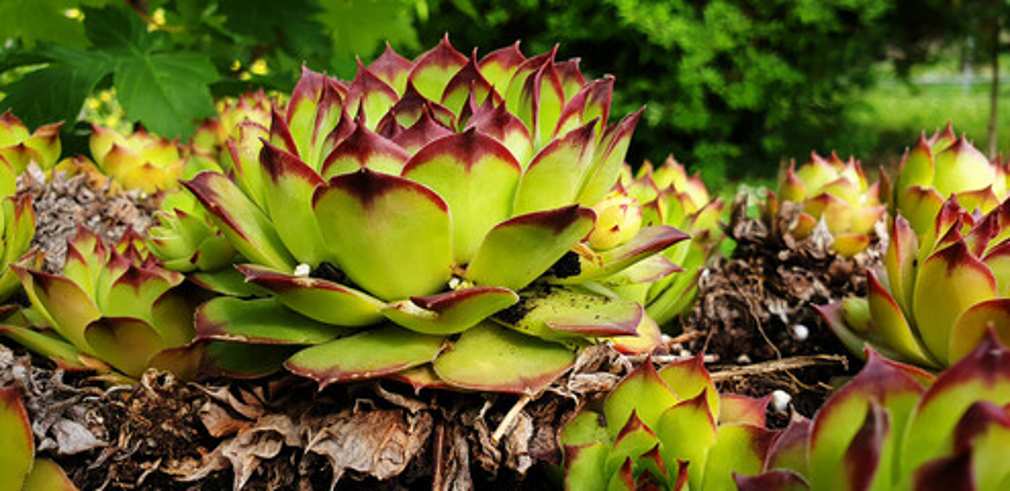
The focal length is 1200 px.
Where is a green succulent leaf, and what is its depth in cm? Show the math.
Pixel: (364, 354)
Edge pixels: (287, 367), (444, 342)
Size in the image = √((444 - 287)² + (367 - 342)²) = 159 px
Real size ≈ 3.7 cm
Distance = focal length × real size / size in the image = 1200 × 3.7 / 159 = 27.9 cm
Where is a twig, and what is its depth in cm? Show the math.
Pixel: (779, 365)
Edge pixels: (712, 375), (847, 359)
Size in the image = √((847 - 712)² + (375 - 359)²) = 136 px
Real size ≈ 3.8 cm
Distance = focal length × real size / size in the image = 1200 × 3.8 / 136 = 33.5 cm
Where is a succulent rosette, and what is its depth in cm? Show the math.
Pixel: (430, 224)
Edge pixels: (230, 240), (679, 232)
Size in the image = √((679 - 230)² + (240 - 232)²) = 449 px
Real size ≈ 10.8 cm
Distance = focal length × real size / size in the image = 1200 × 10.8 / 449 = 28.9 cm
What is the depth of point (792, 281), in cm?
37.3
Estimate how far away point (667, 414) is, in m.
0.277
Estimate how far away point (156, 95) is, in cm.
49.8
